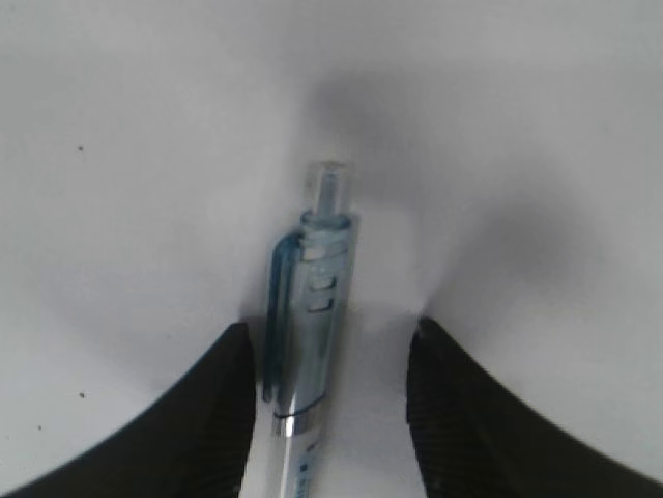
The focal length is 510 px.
**How far does the pen at (x=311, y=302) lie from the point of view of this shot? (Unit: inches) Format: JSON**
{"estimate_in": 4.2}

**Could you estimate how far the spot at (x=167, y=212) is from the camera? (Unit: inches) Format: JSON**
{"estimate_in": 4.4}

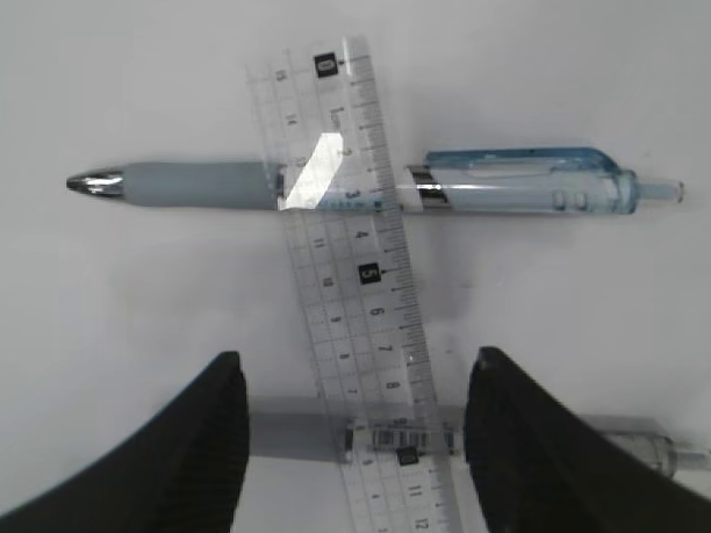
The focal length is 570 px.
**How far does the ruler at (x=363, y=290) lie from the point of view of this shot? (Unit: inches) Format: JSON**
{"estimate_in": 5.8}

**Could you estimate how far the blue pen at (x=235, y=186) is from the camera? (Unit: inches) Format: JSON**
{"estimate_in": 5.5}

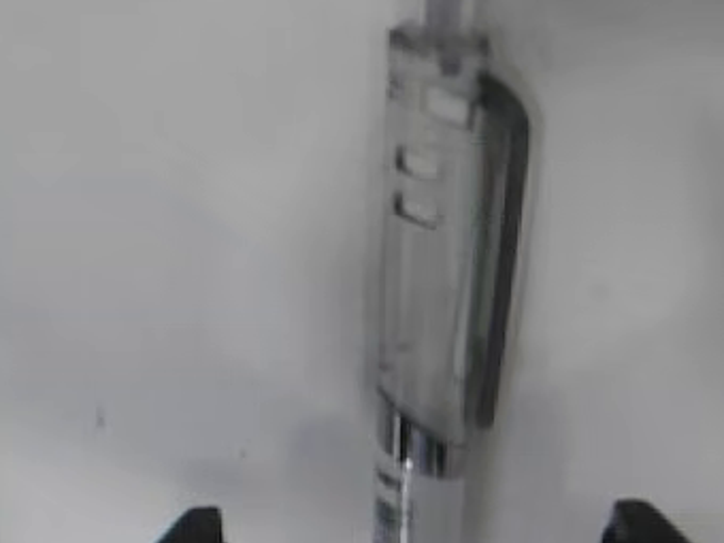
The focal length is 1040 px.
**How far does the pen at (x=433, y=486) lie from the point of view of this shot? (Unit: inches) Format: JSON**
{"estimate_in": 5.1}

**Could you estimate how far the spot at (x=269, y=537) is from the camera? (Unit: inches) Format: JSON**
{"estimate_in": 5.7}

